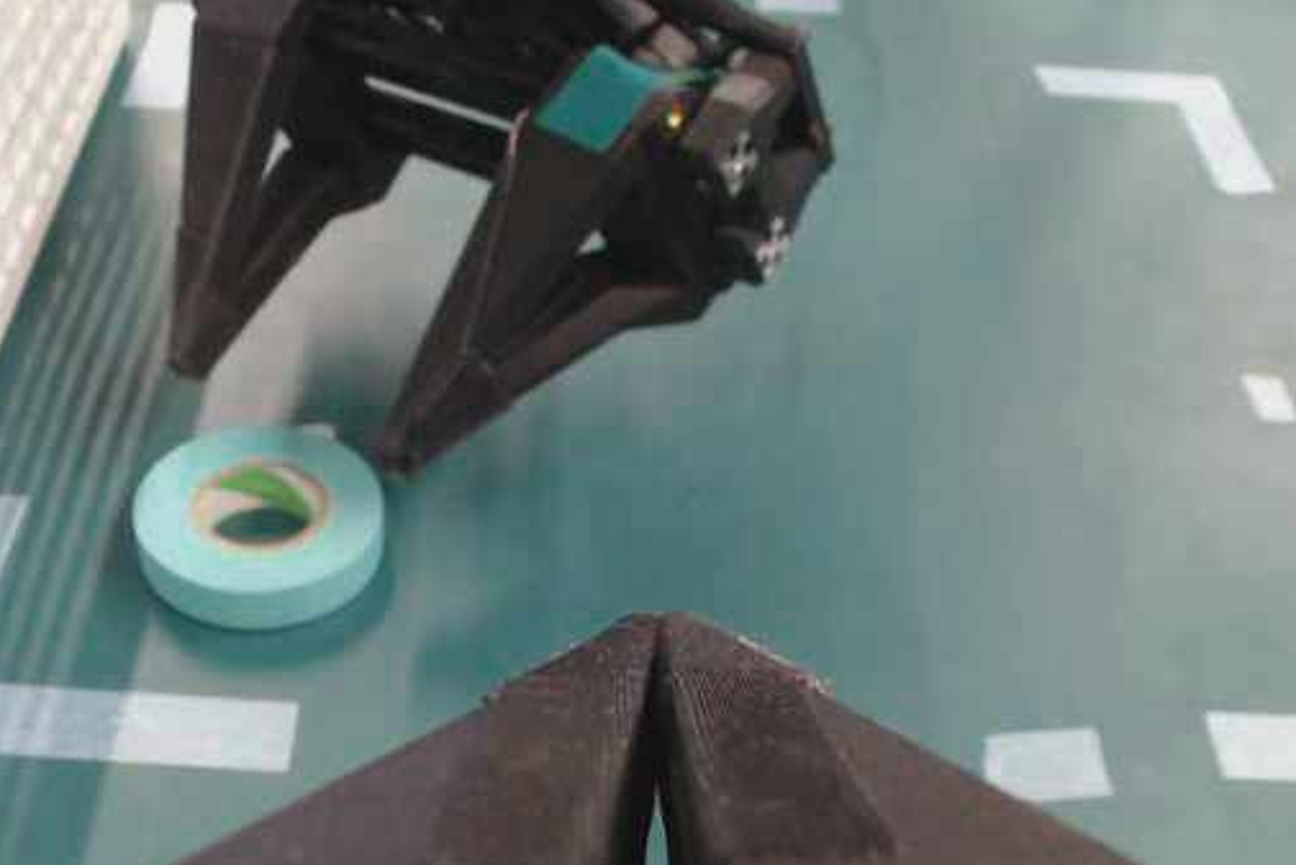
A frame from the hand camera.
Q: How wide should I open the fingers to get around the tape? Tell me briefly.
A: Approximately 2.1 inches.
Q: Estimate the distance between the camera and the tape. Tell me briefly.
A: The depth is 13.3 inches.
